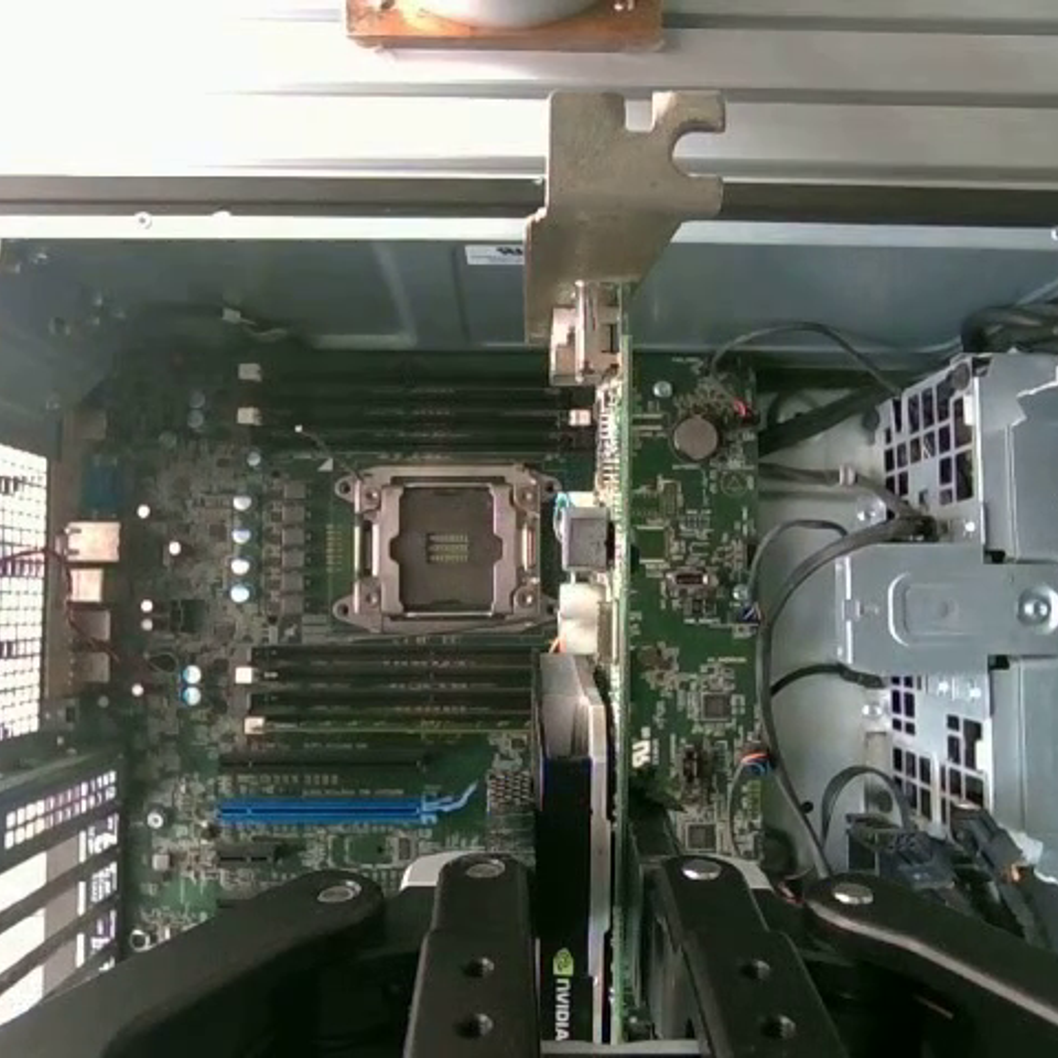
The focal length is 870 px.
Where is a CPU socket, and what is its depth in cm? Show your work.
Location: (444, 534)
Edge pixels: (355, 548), (538, 548)
Size in the image = 538 − 355 = 183 px
Actual size ≈ 8.3 cm
Distance = focal length × actual size ÷ size in the image = 870 × 8.3 ÷ 183 = 39.5 cm
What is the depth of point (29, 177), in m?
0.25
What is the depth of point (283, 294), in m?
0.33
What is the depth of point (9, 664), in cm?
33.0
